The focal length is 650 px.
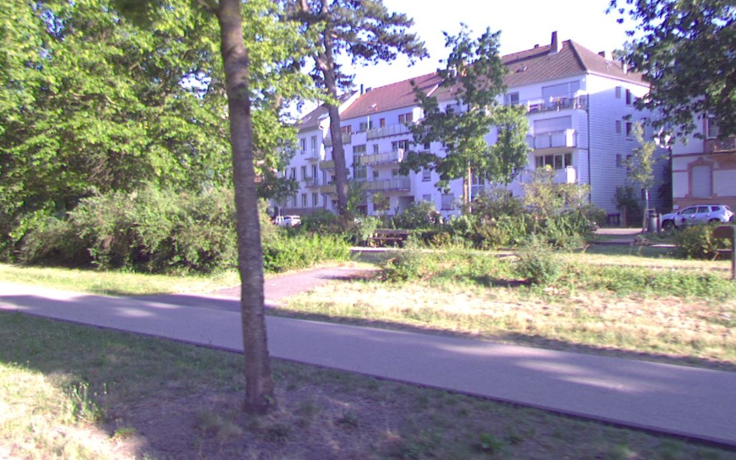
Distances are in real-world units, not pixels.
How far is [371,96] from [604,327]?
7185cm

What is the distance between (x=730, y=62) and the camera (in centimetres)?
2397

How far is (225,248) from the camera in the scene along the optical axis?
13864 millimetres

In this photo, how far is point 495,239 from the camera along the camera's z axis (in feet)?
84.5

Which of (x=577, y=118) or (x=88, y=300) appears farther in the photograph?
(x=577, y=118)

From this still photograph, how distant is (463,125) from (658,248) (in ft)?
85.1

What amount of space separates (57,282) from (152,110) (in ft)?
20.2

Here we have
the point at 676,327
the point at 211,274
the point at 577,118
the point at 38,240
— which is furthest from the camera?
the point at 577,118

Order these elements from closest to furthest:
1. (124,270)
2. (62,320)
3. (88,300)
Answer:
1. (62,320)
2. (88,300)
3. (124,270)

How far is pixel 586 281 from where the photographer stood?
9588 millimetres

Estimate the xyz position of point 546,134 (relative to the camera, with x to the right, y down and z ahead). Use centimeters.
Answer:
(1439, -750, 5244)

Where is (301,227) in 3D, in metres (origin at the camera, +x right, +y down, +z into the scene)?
(-3.65, -0.14, 35.77)

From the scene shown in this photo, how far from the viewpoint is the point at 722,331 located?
22.2 ft

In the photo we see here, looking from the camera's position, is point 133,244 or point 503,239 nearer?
point 133,244

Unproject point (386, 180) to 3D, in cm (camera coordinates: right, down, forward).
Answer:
(191, -491, 6705)

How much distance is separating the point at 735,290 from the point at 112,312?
28.8 feet

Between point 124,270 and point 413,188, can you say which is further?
point 413,188

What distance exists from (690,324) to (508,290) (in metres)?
3.13

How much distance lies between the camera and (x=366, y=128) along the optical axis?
69.4m

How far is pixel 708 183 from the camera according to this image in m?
43.8

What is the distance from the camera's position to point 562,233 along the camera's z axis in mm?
25022

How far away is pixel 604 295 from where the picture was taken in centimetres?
875

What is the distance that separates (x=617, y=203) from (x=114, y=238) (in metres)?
41.9
